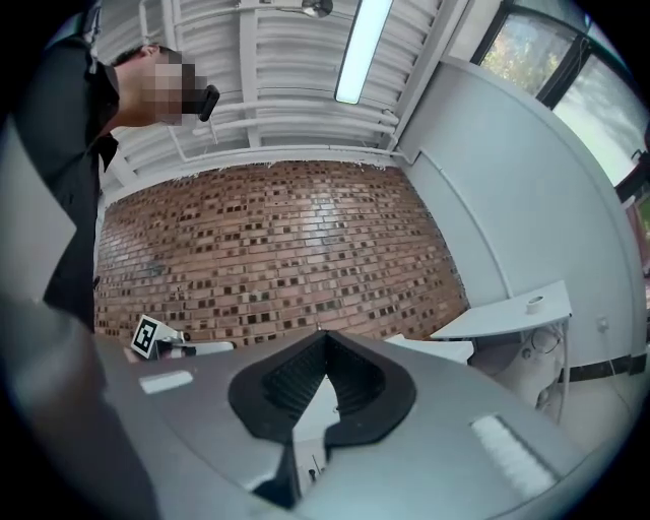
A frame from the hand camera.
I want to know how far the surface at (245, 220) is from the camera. ~1003 millimetres
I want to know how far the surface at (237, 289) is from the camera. ~819 millimetres
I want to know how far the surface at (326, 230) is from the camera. ~1087 millimetres
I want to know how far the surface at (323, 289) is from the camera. ~915 millimetres
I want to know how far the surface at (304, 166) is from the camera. ~1337 millimetres
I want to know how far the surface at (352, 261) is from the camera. ~1026 millimetres
